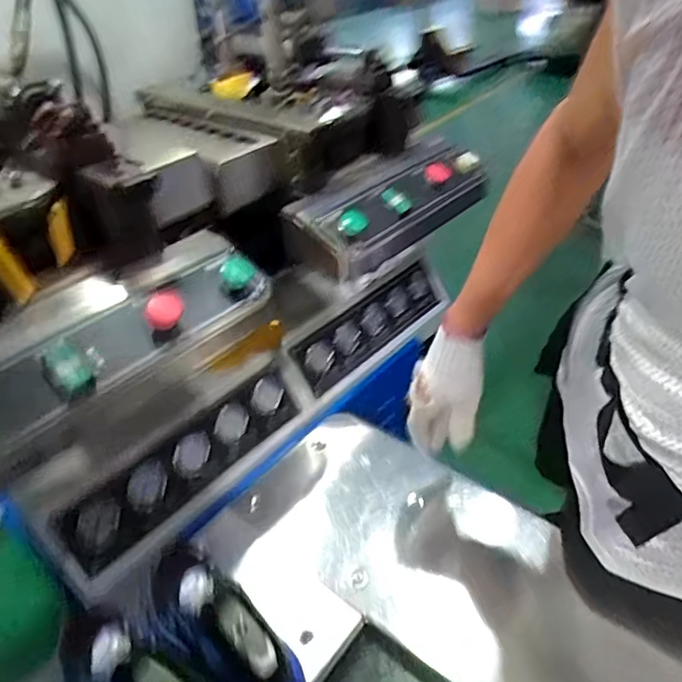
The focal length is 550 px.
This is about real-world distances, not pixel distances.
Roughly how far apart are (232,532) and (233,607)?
0.618 ft

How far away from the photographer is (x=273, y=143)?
0.912 metres

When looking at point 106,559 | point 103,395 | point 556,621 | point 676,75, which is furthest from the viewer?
point 556,621

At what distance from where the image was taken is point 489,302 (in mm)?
571

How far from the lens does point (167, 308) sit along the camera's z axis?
25.55 inches

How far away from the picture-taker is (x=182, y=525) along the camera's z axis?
831 mm

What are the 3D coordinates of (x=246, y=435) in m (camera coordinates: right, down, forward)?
(-0.158, 0.157, 0.917)

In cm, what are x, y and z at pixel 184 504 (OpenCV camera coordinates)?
(-24.0, 25.0, 84.0)

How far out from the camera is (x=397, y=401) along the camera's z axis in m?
1.172

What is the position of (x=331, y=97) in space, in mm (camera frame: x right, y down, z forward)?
(-17, -434, 979)

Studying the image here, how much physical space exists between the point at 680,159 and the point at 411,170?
777mm

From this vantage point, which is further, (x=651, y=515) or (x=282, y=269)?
(x=282, y=269)

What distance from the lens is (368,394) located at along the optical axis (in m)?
1.112

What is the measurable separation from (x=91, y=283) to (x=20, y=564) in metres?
0.929

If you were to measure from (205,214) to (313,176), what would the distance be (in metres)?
0.206

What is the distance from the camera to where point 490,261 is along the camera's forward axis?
56.5 centimetres

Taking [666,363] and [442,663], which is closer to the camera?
[666,363]

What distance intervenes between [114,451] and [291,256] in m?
0.510

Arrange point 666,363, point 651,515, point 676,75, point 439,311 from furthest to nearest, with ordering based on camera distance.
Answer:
point 439,311 → point 651,515 → point 666,363 → point 676,75

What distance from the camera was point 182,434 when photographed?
0.870 metres

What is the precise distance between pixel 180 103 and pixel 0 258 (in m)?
0.607

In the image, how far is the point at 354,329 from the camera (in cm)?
108.7

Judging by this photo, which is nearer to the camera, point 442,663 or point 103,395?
point 103,395
